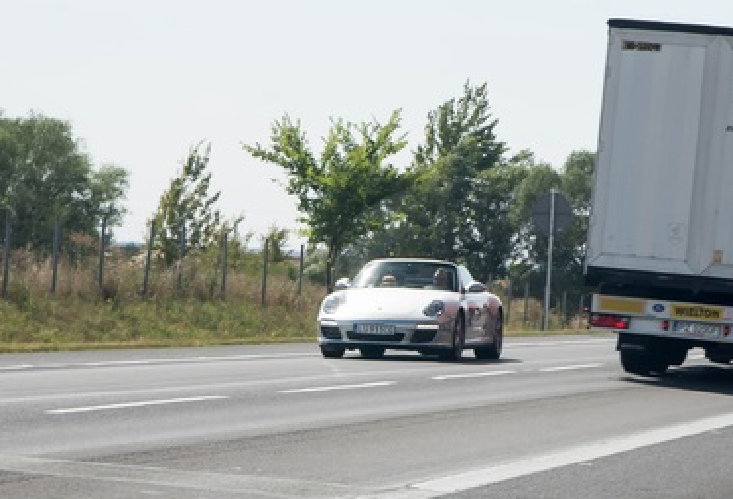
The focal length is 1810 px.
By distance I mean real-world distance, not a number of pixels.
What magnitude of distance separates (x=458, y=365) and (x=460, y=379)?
11.3ft

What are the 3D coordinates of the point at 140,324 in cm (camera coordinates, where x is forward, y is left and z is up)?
(3389, 421, -140)

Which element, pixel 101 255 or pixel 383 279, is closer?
pixel 383 279

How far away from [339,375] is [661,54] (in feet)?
17.7

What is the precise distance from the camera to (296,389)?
18113mm

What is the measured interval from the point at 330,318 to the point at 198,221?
5491 centimetres

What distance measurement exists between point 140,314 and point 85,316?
1919 mm

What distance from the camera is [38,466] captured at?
10.5 metres

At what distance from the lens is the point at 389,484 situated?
33.7ft

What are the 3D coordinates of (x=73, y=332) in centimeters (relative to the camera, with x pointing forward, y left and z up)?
(3173, 511, -145)

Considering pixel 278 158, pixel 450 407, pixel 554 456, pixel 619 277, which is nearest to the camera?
pixel 554 456

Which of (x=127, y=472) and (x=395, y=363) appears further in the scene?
(x=395, y=363)

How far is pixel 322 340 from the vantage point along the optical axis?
25.3 metres

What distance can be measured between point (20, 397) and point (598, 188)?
343 inches

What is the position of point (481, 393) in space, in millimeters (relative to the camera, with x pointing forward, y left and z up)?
(18688, -1196, -1493)

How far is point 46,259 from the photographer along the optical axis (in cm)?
3382

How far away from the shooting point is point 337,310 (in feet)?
82.5

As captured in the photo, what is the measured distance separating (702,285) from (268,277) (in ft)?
68.7

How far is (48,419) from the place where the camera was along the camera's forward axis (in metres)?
13.7

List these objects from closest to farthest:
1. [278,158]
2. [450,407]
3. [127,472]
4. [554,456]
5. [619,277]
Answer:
[127,472], [554,456], [450,407], [619,277], [278,158]

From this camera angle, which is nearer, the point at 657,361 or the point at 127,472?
the point at 127,472

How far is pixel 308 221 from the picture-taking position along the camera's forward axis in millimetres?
47676

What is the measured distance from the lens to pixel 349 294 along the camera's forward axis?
25.4 m
